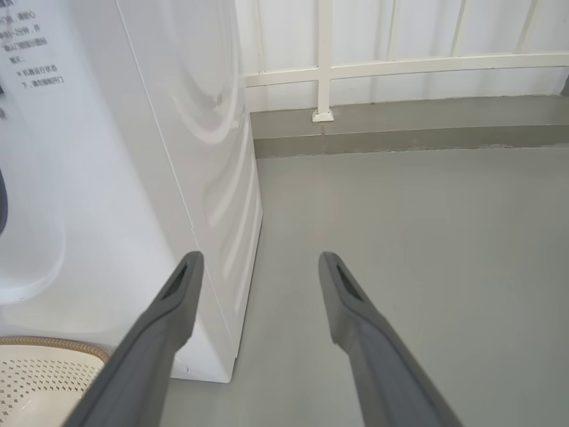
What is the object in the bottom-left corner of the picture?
A cream-colored perforated basket
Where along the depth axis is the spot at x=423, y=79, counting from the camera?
121.2 cm, roughly.
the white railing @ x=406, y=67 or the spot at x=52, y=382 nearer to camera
Should be the spot at x=52, y=382.
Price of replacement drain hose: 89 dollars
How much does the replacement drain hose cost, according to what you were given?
The replacement drain hose costs 89 dollars.
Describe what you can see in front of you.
A large white appliance with dark printed text stands on the left, with a cream perforated basket in front of it. Smooth gray floor stretches out to the right, ending at a low ledge with a white railing. Two dark gripper fingers reach in from the bottom of the view.
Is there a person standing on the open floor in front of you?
No, the open floor has nobody on it.
